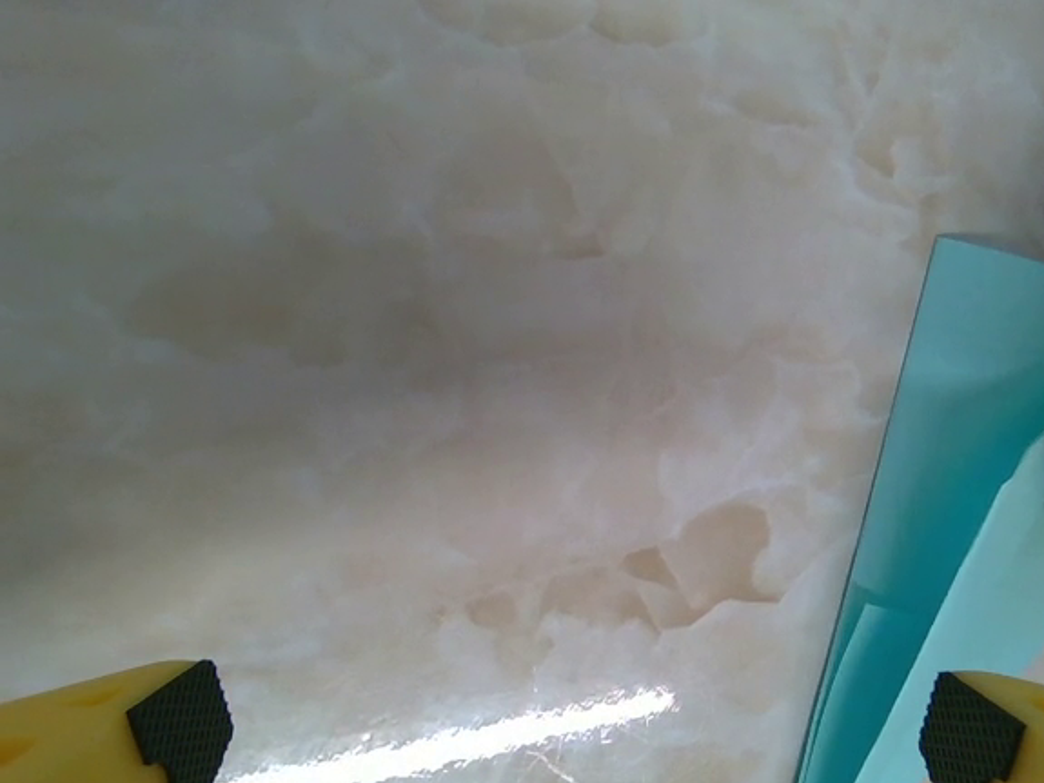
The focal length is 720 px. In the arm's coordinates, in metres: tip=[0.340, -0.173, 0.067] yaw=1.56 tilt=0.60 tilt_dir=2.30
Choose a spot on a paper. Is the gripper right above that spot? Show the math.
Paper: pixel (981, 455)
Spot straight below the gripper: (453, 597)
Gap right in the picture ≈ 0.152 m
Gap up in the picture ≈ 0.024 m
Picture right, in the arm's axes = (cos(yaw), sin(yaw)) = (cos(1.56), sin(1.56)) = (0.011, 1.000)
Picture up, in the arm's axes = (-sin(yaw), cos(yaw)) = (-1.000, 0.011)
Move = gap right × picture right + gap up × picture up = 0.152 × (0.011, 1.000) + 0.024 × (-1.000, 0.011) = (-0.022, 0.152) m
New position = tip + move = (0.340, -0.173) + (-0.022, 0.152) = (0.318, -0.021) m
Distance to move = √((-0.022)² + 0.152²) = 0.154 m
Lined up (within 0.02 m)? 0.154 ≥ 0.02, so no
